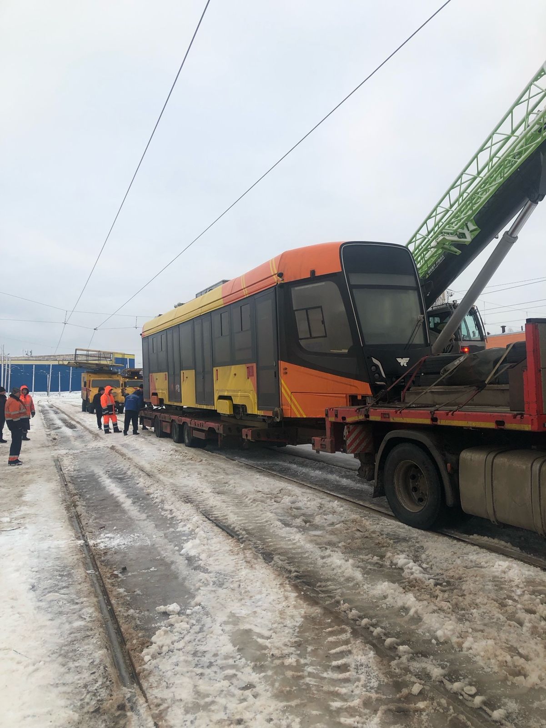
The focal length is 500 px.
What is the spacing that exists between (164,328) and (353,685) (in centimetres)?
1260

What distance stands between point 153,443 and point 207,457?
3488 mm

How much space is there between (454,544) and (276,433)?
413cm

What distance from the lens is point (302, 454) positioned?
11227 millimetres

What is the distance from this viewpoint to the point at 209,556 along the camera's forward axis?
480 cm

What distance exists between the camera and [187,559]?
4.76 metres

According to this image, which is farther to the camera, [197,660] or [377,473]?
[377,473]

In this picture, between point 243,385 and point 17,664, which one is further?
point 243,385

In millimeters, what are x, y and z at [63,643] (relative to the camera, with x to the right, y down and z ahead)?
(-1400, 1865, 3314)

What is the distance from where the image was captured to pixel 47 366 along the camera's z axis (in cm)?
7806

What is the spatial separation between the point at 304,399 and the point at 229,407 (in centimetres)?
280

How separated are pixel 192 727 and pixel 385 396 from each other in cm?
474

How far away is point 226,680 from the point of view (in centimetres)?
286

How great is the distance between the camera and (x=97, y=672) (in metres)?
2.98

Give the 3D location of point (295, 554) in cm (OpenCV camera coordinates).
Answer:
(22, 185, 482)

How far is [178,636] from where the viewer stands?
11.0ft

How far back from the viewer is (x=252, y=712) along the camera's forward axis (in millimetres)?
2576

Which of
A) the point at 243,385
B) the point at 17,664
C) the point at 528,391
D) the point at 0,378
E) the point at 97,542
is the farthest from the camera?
the point at 0,378

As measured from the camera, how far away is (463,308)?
948 cm

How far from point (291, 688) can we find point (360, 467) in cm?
386

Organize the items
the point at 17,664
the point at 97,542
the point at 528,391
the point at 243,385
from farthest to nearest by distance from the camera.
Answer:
1. the point at 243,385
2. the point at 97,542
3. the point at 528,391
4. the point at 17,664

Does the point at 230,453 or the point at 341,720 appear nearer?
the point at 341,720

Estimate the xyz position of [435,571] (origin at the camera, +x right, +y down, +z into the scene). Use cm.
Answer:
(141, 180, 431)
